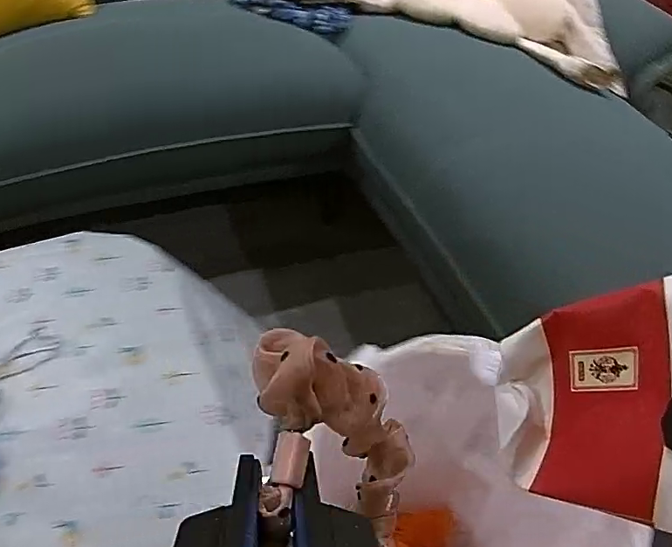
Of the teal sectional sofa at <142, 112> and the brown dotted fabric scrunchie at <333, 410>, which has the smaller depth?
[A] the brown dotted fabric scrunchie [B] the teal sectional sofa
A

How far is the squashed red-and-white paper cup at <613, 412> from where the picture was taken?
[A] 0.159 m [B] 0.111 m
A

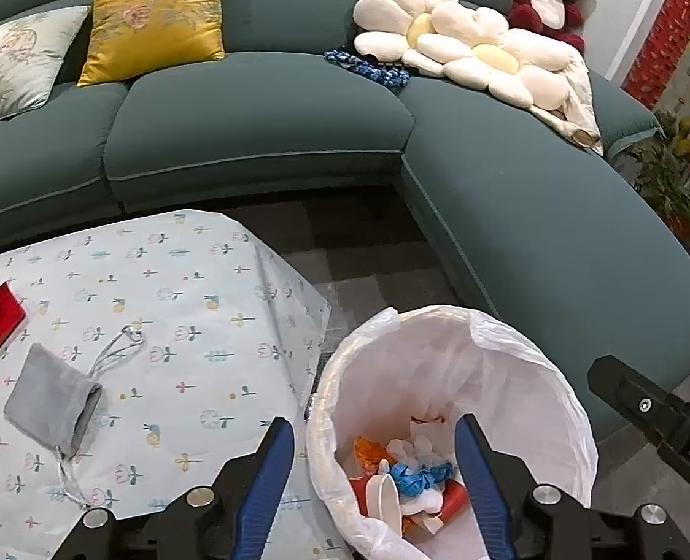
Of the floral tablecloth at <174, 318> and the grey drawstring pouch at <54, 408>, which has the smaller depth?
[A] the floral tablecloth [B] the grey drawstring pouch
B

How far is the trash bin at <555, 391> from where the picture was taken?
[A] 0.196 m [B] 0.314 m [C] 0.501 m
B

